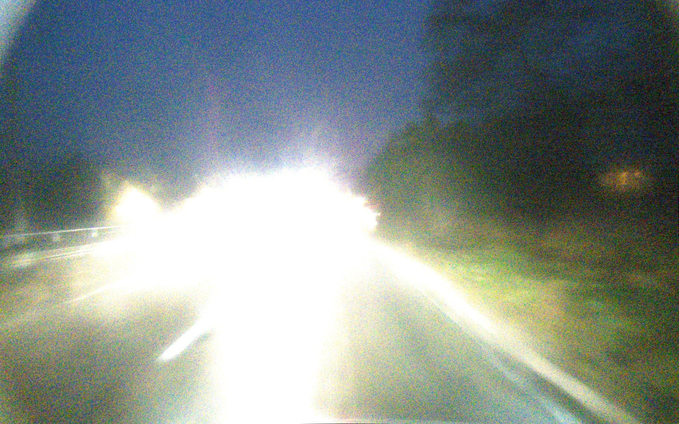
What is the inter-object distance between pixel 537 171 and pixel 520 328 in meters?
15.1

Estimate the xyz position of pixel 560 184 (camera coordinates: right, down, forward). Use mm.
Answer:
(6766, -729, 17949)

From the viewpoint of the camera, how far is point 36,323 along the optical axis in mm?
7935

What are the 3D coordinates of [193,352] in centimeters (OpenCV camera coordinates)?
(-169, 153, 636)

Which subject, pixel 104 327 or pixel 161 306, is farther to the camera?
pixel 161 306

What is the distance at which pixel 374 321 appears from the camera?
763 cm

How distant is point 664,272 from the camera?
33.6 ft

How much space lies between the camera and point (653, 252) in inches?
468

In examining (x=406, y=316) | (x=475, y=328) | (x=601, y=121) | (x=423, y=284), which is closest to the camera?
(x=475, y=328)

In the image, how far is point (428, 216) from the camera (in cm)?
3195

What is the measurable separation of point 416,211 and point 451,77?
17.7m

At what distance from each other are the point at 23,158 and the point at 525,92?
15.5 metres

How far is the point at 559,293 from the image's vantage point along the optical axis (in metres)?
8.37

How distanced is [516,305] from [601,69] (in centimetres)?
1193

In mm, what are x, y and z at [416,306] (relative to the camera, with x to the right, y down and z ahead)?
(1089, 1432, 8728)

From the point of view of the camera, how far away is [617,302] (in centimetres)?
774

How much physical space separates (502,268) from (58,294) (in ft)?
29.4

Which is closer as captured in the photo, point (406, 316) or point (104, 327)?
point (104, 327)

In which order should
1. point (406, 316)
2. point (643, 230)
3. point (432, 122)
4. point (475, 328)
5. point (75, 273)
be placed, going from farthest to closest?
point (432, 122) → point (643, 230) → point (75, 273) → point (406, 316) → point (475, 328)

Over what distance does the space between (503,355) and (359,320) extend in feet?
6.91

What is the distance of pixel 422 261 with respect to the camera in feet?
45.5

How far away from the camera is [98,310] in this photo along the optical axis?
343 inches

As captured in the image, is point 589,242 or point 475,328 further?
point 589,242
